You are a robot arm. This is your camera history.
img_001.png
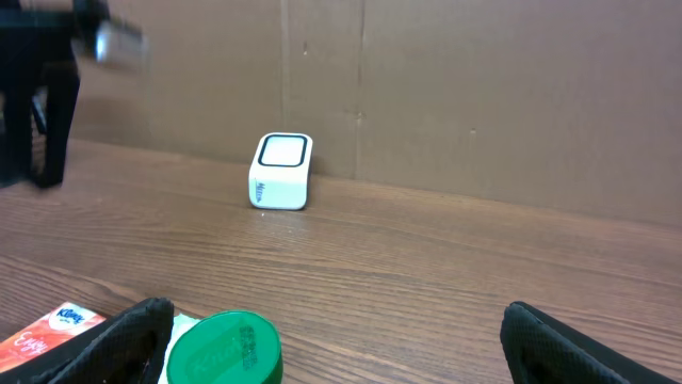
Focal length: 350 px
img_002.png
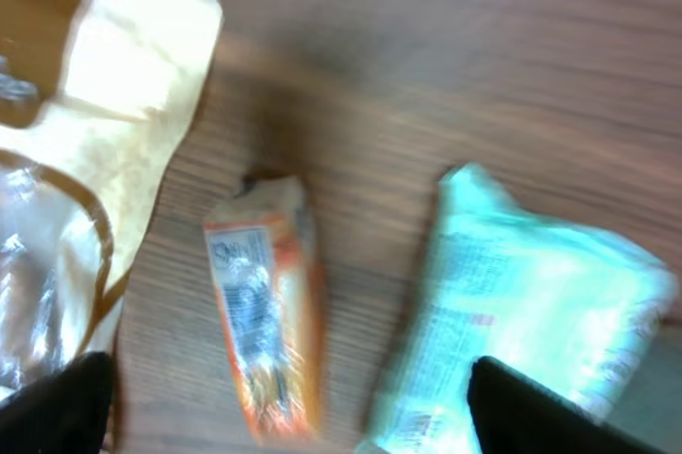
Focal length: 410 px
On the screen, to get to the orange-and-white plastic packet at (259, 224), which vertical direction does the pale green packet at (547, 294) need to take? up
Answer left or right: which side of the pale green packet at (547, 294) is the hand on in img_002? left
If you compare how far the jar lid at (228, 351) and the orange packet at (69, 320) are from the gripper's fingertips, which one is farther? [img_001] orange packet
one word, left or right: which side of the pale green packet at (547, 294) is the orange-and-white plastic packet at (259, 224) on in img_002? left
